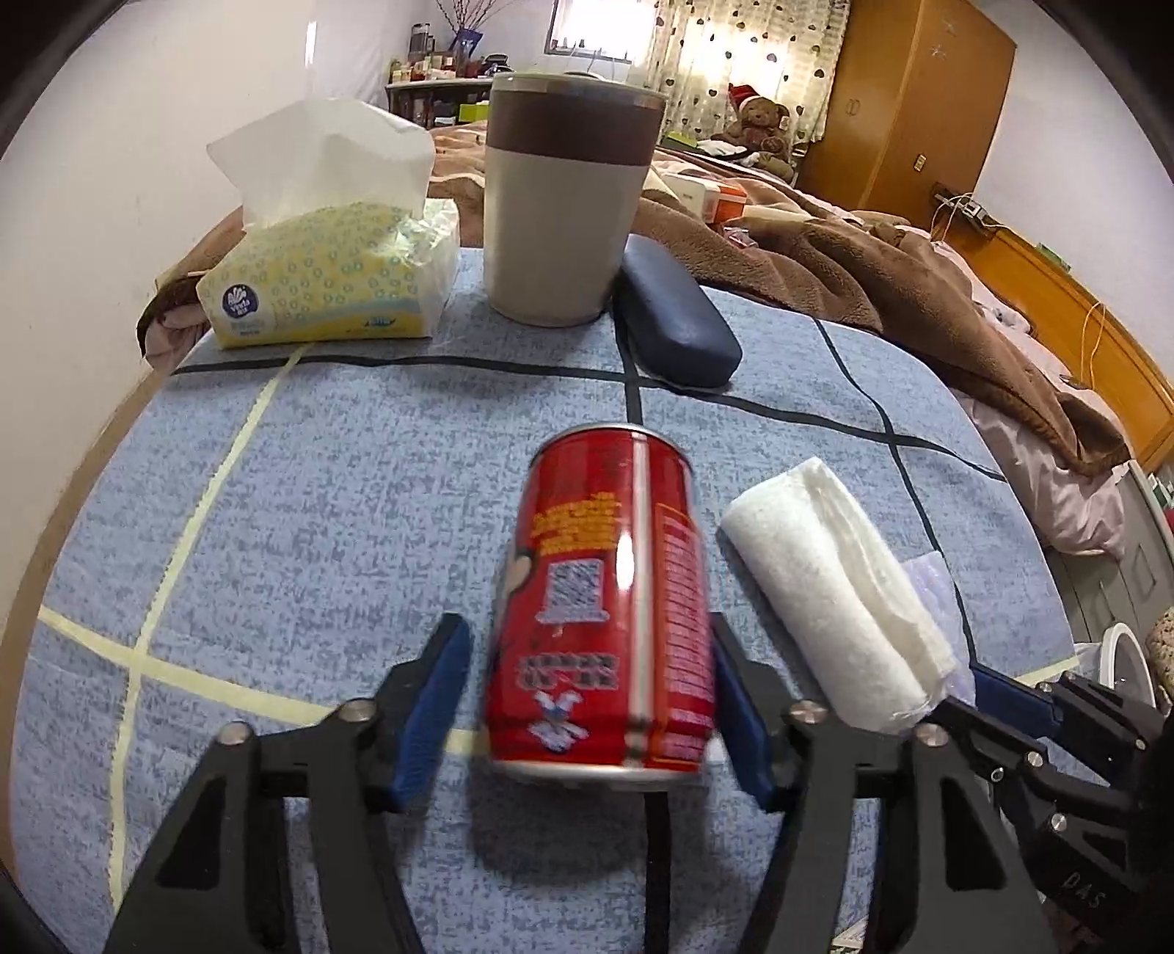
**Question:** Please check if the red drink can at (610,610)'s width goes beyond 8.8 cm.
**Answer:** no

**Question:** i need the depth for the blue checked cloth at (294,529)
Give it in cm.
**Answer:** Its depth is about 13.1 cm.

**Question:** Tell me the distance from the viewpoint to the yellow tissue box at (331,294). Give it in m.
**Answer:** Maybe 0.172 m.

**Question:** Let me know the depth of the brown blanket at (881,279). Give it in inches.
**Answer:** 18.8 in or so.

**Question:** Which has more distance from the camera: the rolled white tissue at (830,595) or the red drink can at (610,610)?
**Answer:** It's the rolled white tissue.

